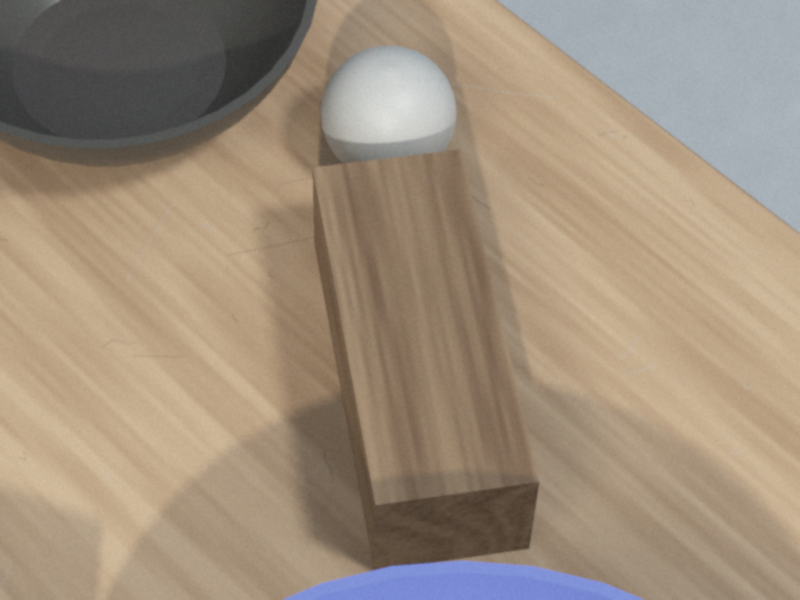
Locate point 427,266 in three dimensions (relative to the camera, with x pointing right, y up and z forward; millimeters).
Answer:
(7, 9, 578)

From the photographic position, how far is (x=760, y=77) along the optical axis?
1641 millimetres

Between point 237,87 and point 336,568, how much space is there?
160 millimetres

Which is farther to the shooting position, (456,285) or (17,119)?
(17,119)

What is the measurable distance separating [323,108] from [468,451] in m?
0.128

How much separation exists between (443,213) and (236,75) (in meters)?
0.099

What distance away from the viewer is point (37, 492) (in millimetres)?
578

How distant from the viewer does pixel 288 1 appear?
64.3cm

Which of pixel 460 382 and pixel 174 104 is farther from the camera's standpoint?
pixel 174 104

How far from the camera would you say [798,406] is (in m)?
0.598

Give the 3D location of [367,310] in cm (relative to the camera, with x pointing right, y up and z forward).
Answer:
(-0.9, -0.3, 56.9)

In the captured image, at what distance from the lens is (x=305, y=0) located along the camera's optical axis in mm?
627

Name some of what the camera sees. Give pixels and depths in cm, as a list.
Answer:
- block [422,361]: 56.1 cm

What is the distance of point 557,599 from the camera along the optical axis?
1.628 ft

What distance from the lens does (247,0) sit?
2.167 feet

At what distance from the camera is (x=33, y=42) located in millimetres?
661

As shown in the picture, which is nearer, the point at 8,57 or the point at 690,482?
the point at 690,482

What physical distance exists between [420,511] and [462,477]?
0.014 meters
